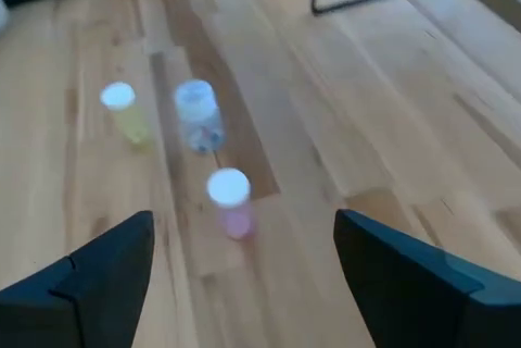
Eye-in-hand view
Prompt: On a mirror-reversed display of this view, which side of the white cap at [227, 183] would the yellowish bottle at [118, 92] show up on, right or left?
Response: Right

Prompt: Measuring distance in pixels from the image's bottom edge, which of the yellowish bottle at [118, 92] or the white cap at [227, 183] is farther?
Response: The yellowish bottle

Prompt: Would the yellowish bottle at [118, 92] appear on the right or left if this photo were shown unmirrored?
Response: Left

